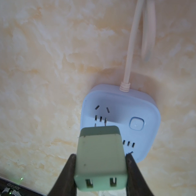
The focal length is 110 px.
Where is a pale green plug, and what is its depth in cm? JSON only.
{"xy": [99, 152], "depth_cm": 8.9}
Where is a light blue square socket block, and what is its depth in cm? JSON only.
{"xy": [120, 105], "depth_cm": 12.8}
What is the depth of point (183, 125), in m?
0.15
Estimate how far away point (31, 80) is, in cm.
17.9
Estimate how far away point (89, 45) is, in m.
0.14
